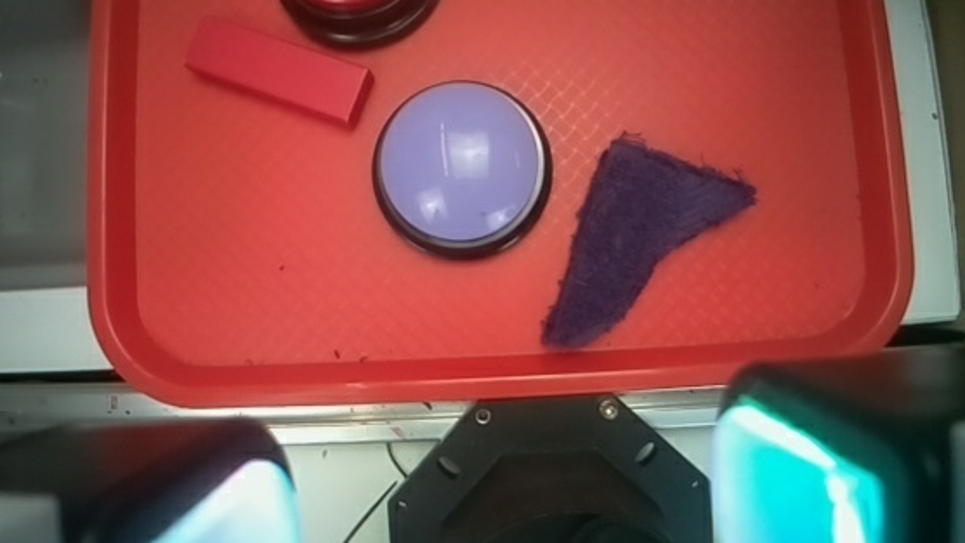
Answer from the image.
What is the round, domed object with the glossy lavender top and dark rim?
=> It appears to be a push button.
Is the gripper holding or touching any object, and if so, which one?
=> The gripper does not appear to be holding or touching any object.
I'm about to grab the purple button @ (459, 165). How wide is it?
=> I'd put it at 7.7 cm.
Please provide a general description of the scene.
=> The photograph looks down on a red tray with rounded corners resting on a light-coloured surface. Several items lie on the tray, some of them round and glossy and others angular or irregular in shape. Parts of a dark mechanical device are visible along the bottom of the view.
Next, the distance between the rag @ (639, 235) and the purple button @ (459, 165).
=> Straight line: 9.3 cm.
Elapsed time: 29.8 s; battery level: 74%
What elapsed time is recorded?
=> 29.8 s
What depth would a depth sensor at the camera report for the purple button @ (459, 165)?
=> Roughly 25.4 cm from the viewpoint.
